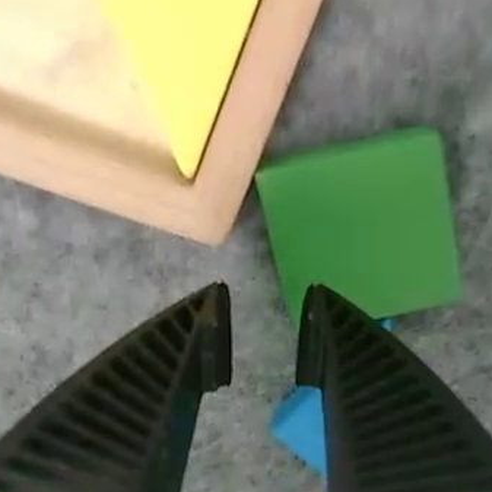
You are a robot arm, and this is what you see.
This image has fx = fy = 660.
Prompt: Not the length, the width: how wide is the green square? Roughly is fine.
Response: 36 millimetres

